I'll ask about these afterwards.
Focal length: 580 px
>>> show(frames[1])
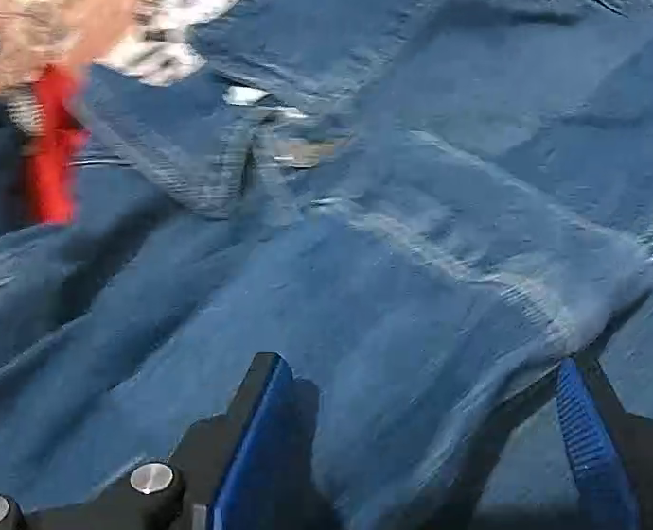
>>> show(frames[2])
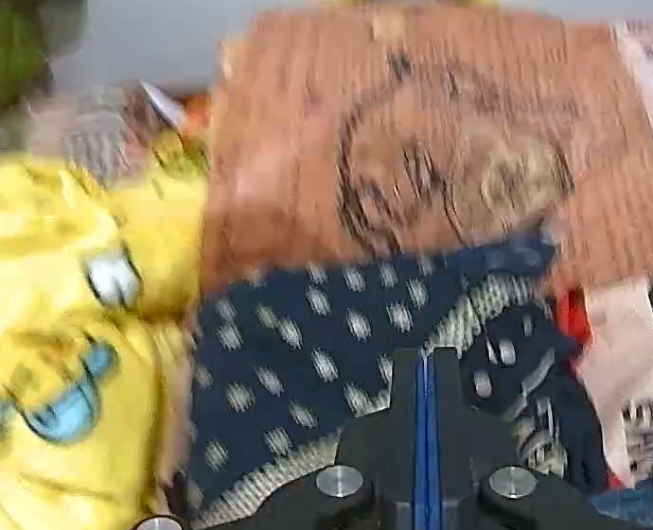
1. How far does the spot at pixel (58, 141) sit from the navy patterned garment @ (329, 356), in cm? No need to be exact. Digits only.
68
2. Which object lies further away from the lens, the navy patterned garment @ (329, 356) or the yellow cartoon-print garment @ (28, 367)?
yellow cartoon-print garment
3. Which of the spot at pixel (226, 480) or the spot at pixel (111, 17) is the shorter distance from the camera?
spot at pixel (226, 480)
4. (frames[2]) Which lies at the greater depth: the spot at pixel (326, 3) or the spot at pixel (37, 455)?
spot at pixel (326, 3)
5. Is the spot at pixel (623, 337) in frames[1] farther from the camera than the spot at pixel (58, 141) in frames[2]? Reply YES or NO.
NO
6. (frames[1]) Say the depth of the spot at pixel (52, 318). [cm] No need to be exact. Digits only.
21
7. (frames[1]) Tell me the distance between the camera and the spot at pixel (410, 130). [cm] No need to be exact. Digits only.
23
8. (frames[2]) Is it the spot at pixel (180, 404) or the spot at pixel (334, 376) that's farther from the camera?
spot at pixel (180, 404)
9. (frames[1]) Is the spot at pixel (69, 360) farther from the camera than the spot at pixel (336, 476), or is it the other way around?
spot at pixel (69, 360)
